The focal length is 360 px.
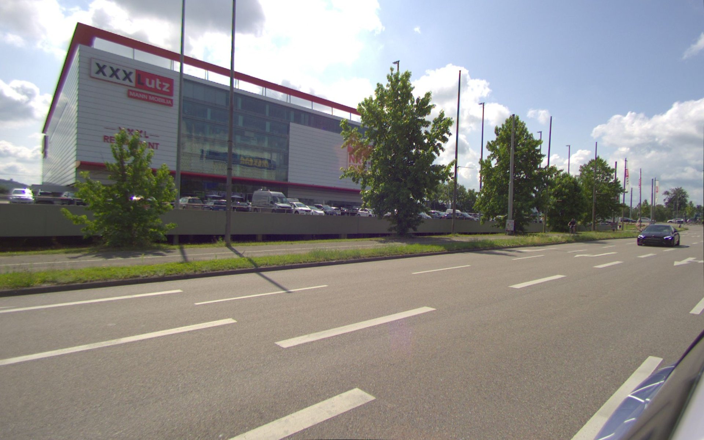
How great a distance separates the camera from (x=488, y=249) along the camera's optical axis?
17.6 meters

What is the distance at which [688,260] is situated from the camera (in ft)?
46.7

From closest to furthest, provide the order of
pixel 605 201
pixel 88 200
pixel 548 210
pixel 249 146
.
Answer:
pixel 88 200 < pixel 548 210 < pixel 605 201 < pixel 249 146

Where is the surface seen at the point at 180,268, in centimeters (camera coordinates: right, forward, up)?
(-416, 910, -128)

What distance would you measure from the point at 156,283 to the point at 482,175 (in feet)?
109

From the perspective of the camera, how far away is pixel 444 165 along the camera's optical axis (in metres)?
20.7

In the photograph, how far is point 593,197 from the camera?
4953 cm

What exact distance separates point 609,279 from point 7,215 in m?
20.8

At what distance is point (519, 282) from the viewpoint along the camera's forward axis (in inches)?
337

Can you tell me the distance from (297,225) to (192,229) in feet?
22.0

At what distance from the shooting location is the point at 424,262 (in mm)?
12345

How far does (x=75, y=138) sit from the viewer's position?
190 feet

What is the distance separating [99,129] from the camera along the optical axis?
60107 mm

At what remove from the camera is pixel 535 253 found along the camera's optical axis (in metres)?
16.3

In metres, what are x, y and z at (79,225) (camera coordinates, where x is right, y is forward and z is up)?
(-11.74, 15.97, -0.41)

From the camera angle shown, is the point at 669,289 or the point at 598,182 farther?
the point at 598,182

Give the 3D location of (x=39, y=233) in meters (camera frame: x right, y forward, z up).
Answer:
(-12.73, 15.07, -0.71)

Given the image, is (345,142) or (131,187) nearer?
(131,187)

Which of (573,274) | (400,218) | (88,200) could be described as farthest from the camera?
(400,218)

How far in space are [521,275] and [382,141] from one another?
15.8m

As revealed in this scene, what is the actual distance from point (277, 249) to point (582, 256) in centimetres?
1251

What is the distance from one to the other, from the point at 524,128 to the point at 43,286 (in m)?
34.1

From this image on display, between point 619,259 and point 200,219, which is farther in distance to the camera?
point 200,219
